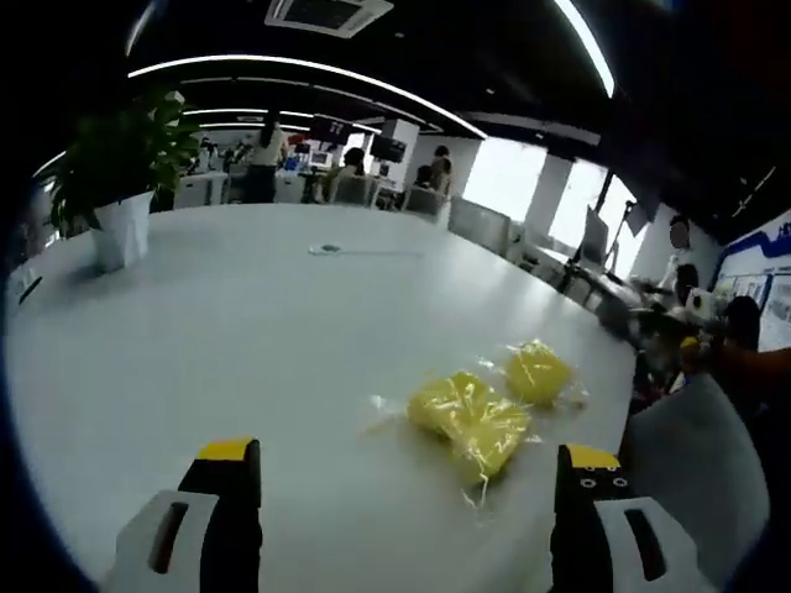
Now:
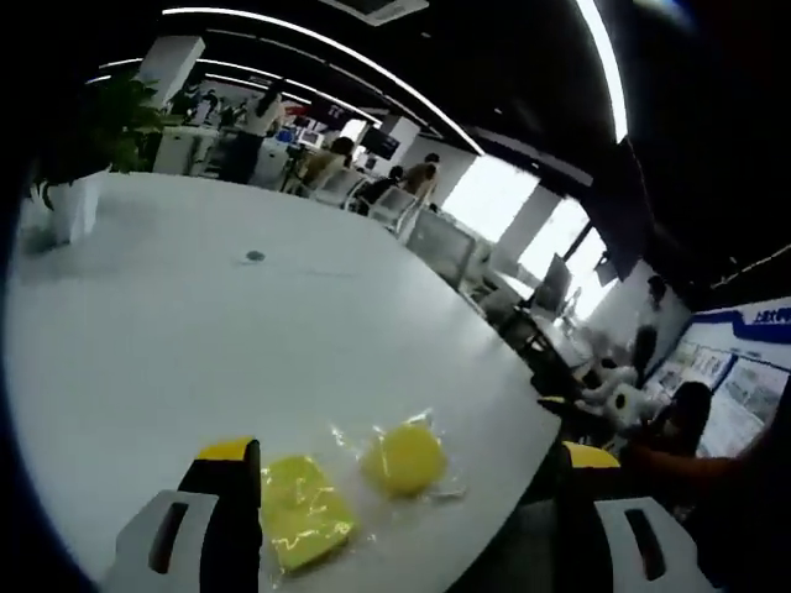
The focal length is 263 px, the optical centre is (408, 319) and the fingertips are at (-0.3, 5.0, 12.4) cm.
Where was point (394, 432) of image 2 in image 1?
[527, 349]
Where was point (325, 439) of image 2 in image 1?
[470, 363]
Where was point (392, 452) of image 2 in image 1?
[530, 365]
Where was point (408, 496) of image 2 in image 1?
[547, 406]
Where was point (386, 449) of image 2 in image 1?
[525, 362]
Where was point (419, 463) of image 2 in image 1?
[553, 374]
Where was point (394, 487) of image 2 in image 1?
[539, 396]
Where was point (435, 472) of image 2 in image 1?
[566, 381]
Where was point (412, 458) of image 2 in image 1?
[547, 370]
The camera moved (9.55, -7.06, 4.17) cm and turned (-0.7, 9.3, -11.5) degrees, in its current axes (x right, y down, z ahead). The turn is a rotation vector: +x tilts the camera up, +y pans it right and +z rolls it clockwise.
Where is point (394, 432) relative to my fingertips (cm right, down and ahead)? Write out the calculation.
Match in image 1: (527, 349)
Lens distortion: too large to triangulate
Estimated depth ≈ 26.0 cm
Right of the camera ≈ -1.5 cm
Down from the camera ≈ 11.9 cm
From the fingertips = (right, down, depth) - fingertips = (-1.5, 11.9, 26.0) - (-0.3, 5.0, 12.4) = (-1.2, 6.9, 13.6) cm
Between the fingers? no
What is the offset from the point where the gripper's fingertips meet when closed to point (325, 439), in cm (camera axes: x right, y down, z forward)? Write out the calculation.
Match in image 1: (470, 363)
Lens distortion: too large to triangulate
Estimated depth ≈ 25.1 cm
Right of the camera ≈ -8.9 cm
Down from the camera ≈ 12.8 cm
From the fingertips = (right, down, depth) - fingertips = (-8.9, 12.8, 25.1) - (-0.3, 5.0, 12.4) = (-8.6, 7.8, 12.7) cm
Between the fingers? no
